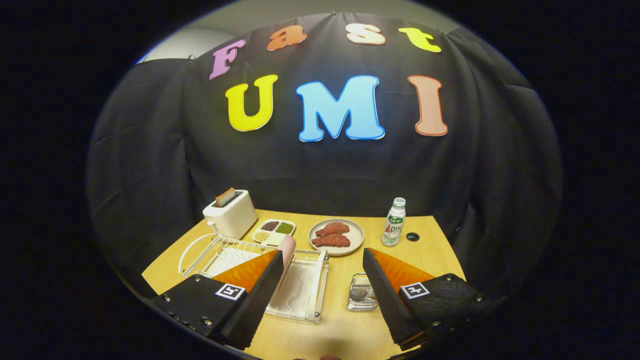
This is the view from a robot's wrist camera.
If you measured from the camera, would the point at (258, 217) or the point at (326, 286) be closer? point at (326, 286)
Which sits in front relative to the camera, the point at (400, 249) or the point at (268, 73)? point at (400, 249)
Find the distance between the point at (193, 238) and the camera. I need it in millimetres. 518
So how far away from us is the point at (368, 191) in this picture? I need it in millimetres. 668
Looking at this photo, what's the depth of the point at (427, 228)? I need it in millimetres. 550
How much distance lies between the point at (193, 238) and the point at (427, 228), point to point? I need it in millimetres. 1005
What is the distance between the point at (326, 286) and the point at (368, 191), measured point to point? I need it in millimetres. 453
